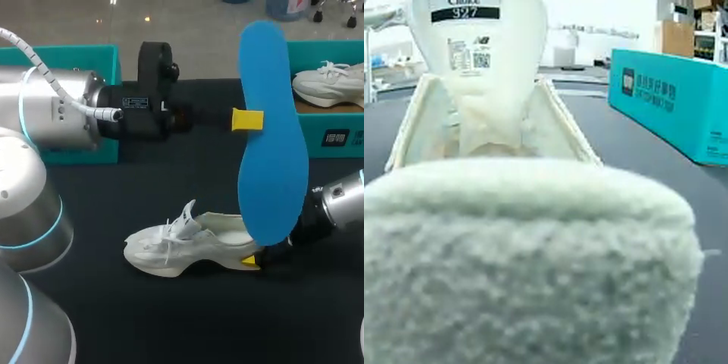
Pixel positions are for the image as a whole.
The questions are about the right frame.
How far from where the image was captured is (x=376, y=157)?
36.2cm

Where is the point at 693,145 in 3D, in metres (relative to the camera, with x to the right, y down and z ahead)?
(0.205, -0.058, 0.396)

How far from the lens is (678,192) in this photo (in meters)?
0.303

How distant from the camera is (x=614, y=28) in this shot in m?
3.742

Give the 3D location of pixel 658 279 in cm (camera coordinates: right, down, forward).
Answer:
(1.9, 1.5, 4.7)

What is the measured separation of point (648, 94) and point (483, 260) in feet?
1.768

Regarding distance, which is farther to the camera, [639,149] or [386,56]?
[386,56]

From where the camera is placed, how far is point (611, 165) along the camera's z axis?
0.354 metres

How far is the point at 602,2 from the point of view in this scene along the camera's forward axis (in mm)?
3627

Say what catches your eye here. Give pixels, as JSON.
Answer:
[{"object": "tongue", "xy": [477, 25]}]

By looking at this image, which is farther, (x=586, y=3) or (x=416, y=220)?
(x=586, y=3)

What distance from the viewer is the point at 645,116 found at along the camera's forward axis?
1.760ft

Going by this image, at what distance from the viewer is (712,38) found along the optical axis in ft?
11.366

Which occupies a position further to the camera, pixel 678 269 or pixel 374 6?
pixel 374 6

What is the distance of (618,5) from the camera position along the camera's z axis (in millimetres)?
3682

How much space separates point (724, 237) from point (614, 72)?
510 mm

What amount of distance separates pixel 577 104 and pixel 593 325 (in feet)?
2.215

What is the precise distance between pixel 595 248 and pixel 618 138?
430 millimetres
